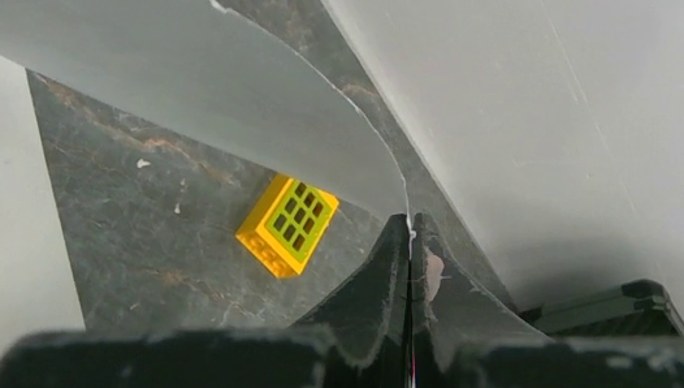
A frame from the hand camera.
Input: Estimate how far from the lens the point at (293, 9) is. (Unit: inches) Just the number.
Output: 25
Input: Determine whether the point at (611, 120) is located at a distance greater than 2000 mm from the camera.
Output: no
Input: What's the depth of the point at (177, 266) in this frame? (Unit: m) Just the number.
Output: 0.49
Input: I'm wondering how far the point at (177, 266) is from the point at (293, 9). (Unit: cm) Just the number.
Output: 32
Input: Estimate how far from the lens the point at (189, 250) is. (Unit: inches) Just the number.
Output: 20
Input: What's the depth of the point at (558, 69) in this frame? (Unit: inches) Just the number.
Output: 25
